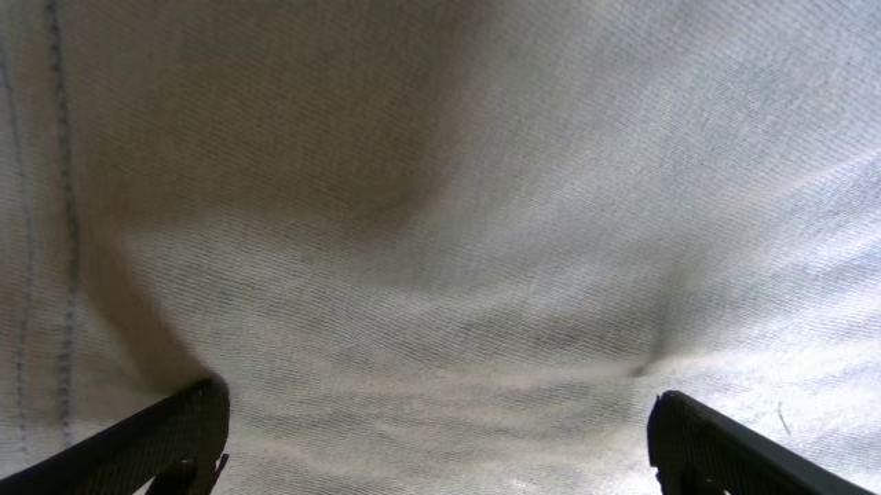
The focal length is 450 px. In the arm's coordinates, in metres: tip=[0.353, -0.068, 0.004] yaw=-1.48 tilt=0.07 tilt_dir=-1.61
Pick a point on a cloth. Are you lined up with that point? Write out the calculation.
Cloth: at (475, 219)
Spot straight below the gripper: (435, 382)
Error right in the image: about 0.007 m
Error up in the image: about 0.041 m
Image right, in the arm's axes = (cos(yaw), sin(yaw)) = (cos(-1.48), sin(-1.48)) = (0.091, -0.996)
Image up, in the arm's axes = (-sin(yaw), cos(yaw)) = (0.996, 0.091)
Move = error right * image right + error up * image up = 0.007 * (0.091, -0.996) + 0.041 * (0.996, 0.091) = (0.041, -0.003) m
Goal = tip + move = (0.353, -0.068) + (0.041, -0.003) = (0.394, -0.071) m
Length of the move = sqrt(0.041^2 + (-0.003)^2) = 0.041 m
Lined up (within 0.02 m)? 0.041 >= 0.02, so no
